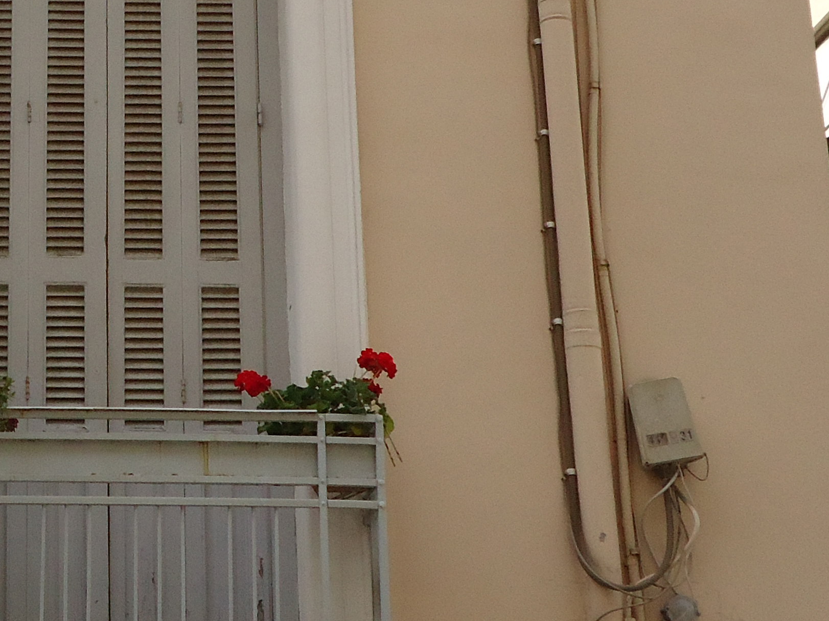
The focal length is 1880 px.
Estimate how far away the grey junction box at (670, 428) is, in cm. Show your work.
Edge pixels: (653, 379), (674, 464)
Real size: about 29.4 cm
Size in pixels = sqrt((674 - 653)^2 + (464 - 379)^2) = 88 px
Distance from the camera = focal length * real size / size in pixels = 1880 * 29.4 / 88 = 628.1 cm
